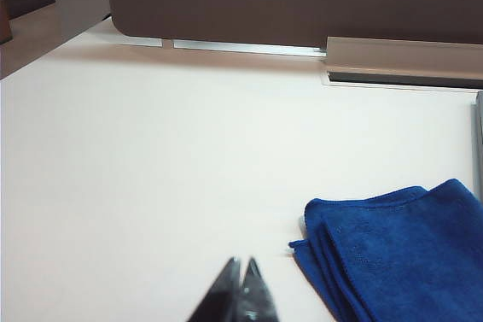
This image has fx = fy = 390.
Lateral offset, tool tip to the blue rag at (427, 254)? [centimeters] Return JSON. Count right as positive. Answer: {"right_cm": 12.3}
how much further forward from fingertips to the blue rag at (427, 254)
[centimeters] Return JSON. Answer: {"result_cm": 15.2}
